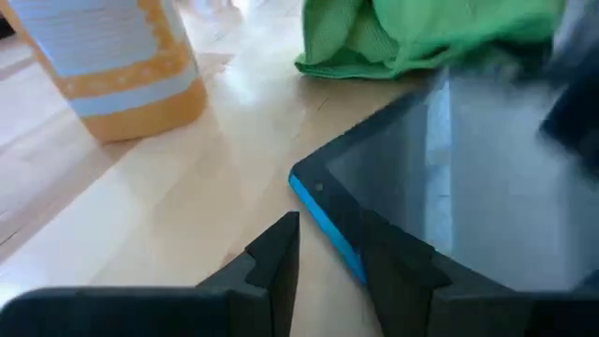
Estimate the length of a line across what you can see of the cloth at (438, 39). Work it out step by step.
True size ≈ 14.1 cm
Edges: (304, 39), (549, 39)
Size in the image = 549 − 304 = 245 px
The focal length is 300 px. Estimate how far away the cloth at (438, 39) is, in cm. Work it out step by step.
Depth = focal length × true size ÷ size in the image = 300 × 14.1 ÷ 245 = 17.3 cm
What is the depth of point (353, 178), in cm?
12.6
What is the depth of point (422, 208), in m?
0.112
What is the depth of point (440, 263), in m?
0.068
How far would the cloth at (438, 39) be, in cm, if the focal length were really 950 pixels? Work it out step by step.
Depth = focal length × true size ÷ size in the image = 950 × 14.1 ÷ 245 = 54.7 cm
